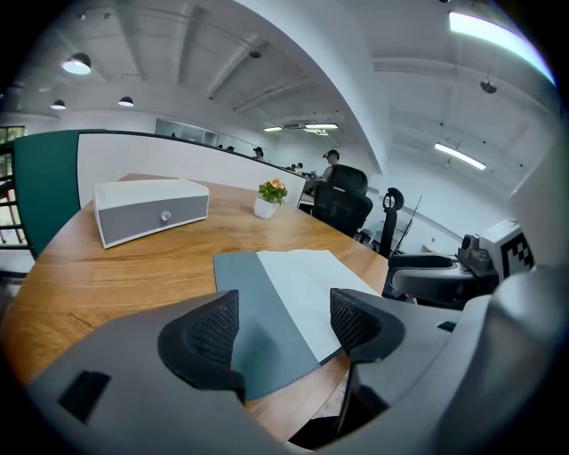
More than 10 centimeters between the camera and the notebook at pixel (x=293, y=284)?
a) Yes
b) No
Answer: a)
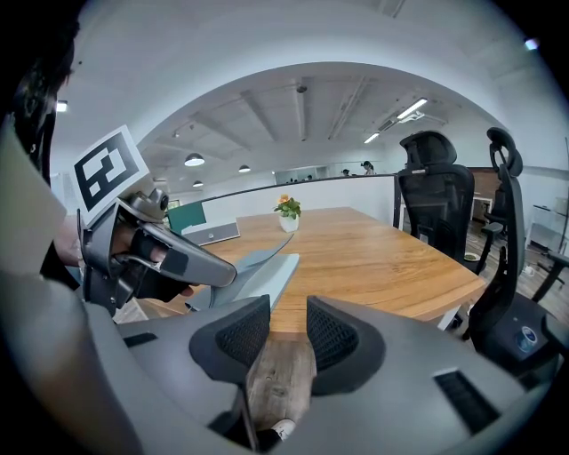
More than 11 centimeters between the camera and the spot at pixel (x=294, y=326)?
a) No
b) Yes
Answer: b)
